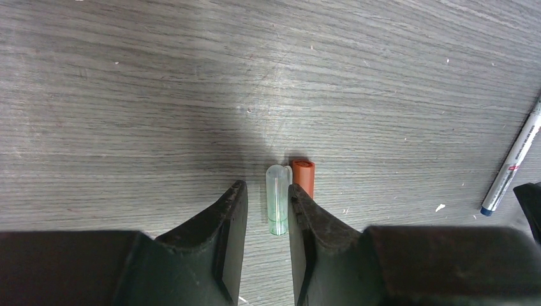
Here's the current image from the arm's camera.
> Where does the orange-red cap sit laterally compared with the fingertips? No need to be exact. Spell it out.
right twenty-one millimetres
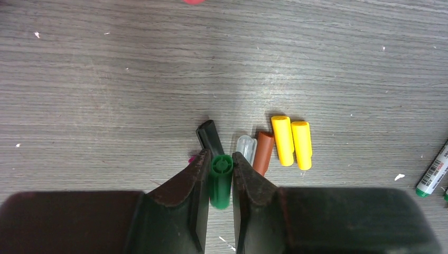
> Where does the green cap at pixel 221,182 sit laterally compared with the fingertips? No need to be exact. Spell it out.
right one millimetre
